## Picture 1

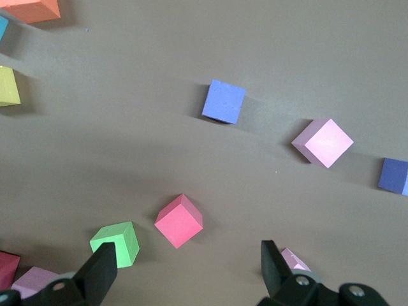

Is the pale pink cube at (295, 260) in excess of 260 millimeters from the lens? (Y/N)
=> Y.
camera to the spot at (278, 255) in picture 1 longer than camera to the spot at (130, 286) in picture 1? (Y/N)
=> N.
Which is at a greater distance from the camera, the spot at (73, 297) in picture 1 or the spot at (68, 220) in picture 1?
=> The spot at (68, 220) in picture 1.
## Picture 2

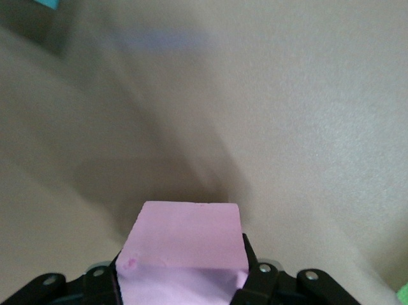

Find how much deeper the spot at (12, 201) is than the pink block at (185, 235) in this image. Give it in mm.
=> 61 millimeters.
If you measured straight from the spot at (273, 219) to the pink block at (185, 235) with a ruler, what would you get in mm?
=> 71 millimeters.
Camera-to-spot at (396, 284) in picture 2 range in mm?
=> 179 millimeters.
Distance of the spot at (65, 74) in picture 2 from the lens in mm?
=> 163 millimeters.
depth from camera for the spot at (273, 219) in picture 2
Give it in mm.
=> 176 millimeters.
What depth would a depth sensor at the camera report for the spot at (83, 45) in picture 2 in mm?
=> 157 millimeters.
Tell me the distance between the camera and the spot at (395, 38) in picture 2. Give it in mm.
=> 138 millimeters.
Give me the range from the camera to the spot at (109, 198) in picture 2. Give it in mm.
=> 184 millimeters.
